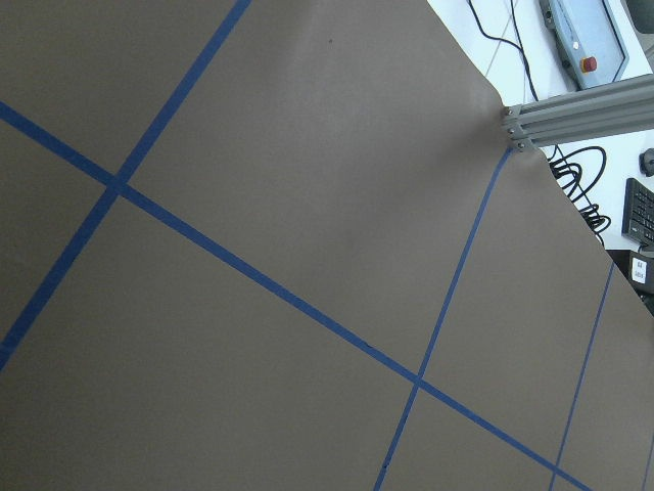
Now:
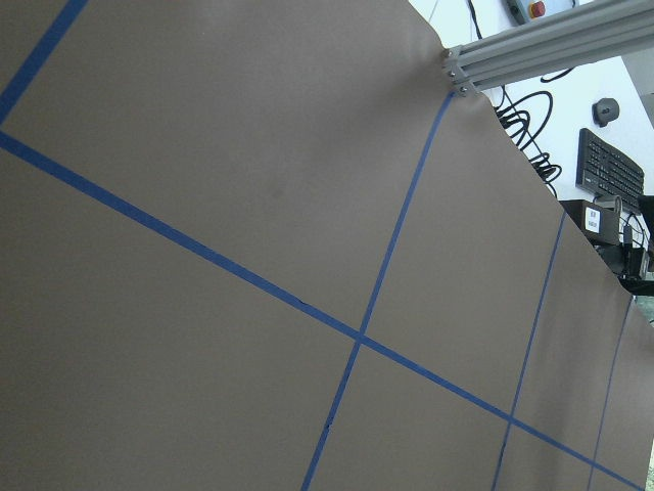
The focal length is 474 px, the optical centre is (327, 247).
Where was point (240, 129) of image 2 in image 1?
[323, 183]
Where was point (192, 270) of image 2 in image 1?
[275, 312]
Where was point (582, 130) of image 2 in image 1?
[629, 180]
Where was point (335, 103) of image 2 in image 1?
[405, 159]
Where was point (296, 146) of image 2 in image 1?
[370, 199]
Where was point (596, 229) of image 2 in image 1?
[642, 280]
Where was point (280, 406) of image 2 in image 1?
[343, 445]
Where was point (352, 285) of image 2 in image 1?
[412, 330]
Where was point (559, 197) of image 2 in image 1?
[606, 247]
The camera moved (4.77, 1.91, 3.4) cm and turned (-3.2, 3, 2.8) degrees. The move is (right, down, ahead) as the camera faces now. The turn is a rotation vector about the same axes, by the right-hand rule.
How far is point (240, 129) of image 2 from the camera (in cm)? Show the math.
In image 1: (323, 183)
Lens distortion: small
With the camera's turn undone = (323, 183) rotated by (3.2, -3, -2.8) degrees = (294, 157)
Disparity in x = 294 - 240 = 54 px
Pixels from centre = 294 - 327 = -33 px
Depth = (focal length * move right - pixels from centre * move ahead) / disparity = (474 * 4.77 - (-33) * 3.4) / 54 = (2260.98 - (-112.2)) / 54 = 2373.18 / 54 = 43.9 cm
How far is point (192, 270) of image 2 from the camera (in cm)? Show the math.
In image 1: (275, 312)
Lens distortion: small
With the camera's turn undone = (275, 312) rotated by (3.2, -3, -2.8) degrees = (253, 289)
Disparity in x = 253 - 192 = 61 px
Pixels from centre = 253 - 327 = -74 px
Depth = (focal length * move right - pixels from centre * move ahead) / disparity = (474 * 4.77 - (-74) * 3.4) / 61 = (2260.98 - (-251.6)) / 61 = 2512.58 / 61 = 41.2 cm
